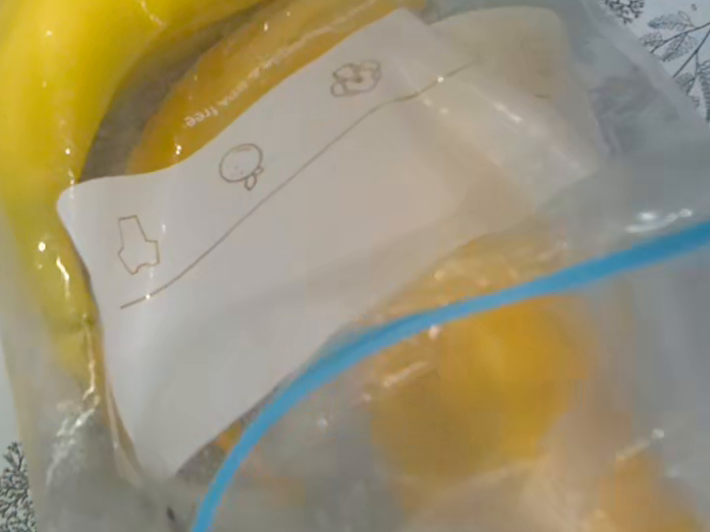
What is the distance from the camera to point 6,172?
0.476 feet

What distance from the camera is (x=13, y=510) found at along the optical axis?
0.176 meters

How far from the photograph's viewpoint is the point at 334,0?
0.612 ft

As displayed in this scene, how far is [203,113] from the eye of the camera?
0.166 metres

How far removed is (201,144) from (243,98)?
1.6cm

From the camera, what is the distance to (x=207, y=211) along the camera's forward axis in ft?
0.509

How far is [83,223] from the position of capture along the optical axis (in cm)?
14.6

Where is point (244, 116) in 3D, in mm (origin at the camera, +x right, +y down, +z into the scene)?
(-27, -34, 164)

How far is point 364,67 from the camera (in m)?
0.173

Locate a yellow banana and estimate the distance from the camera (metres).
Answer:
(117,22), 0.156 metres

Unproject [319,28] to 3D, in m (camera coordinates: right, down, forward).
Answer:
(-0.010, -0.059, 0.182)

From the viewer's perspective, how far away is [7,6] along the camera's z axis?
5.79 inches
